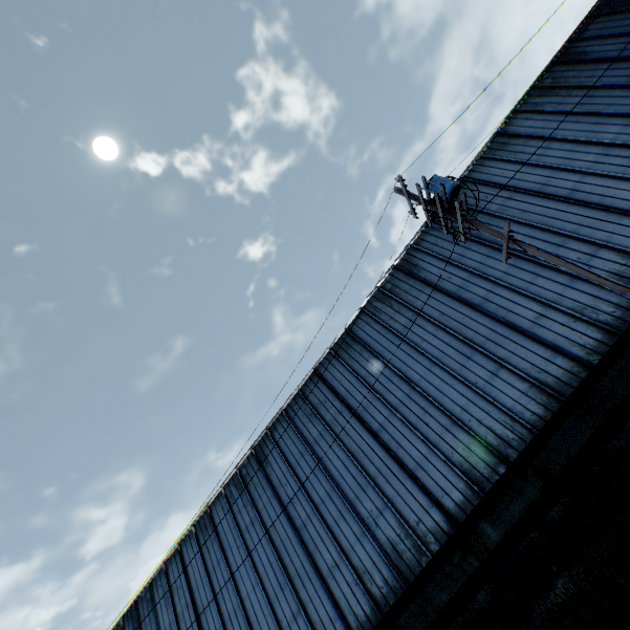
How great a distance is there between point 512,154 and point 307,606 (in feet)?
74.2

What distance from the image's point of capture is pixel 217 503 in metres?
19.0

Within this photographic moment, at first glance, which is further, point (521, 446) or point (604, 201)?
point (604, 201)

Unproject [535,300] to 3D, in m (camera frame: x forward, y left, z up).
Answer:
(13.34, -8.80, 0.59)

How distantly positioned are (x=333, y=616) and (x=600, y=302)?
614 inches

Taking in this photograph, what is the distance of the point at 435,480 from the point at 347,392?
5555mm

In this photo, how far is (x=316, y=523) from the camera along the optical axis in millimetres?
15016

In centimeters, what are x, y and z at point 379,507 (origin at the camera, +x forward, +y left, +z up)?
(1366, -269, -791)

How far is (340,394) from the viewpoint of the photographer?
1700 cm

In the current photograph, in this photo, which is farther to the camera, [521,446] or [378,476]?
[378,476]

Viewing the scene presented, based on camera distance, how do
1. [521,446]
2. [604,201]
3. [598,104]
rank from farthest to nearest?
[598,104]
[604,201]
[521,446]

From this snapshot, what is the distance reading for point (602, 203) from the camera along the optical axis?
13.3 metres

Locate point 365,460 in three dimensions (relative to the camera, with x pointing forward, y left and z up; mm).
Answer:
(14831, -2260, -6477)

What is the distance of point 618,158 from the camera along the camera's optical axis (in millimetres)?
13602

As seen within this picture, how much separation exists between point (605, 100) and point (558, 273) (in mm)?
8713

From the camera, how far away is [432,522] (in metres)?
12.4

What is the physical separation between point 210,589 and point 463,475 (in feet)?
46.8

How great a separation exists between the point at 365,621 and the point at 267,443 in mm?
8725

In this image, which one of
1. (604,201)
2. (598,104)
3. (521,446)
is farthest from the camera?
(598,104)

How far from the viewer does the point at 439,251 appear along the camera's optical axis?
55.5 feet

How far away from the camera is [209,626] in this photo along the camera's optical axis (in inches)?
635

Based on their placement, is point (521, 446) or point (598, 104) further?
point (598, 104)

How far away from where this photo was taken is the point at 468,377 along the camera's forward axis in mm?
13661
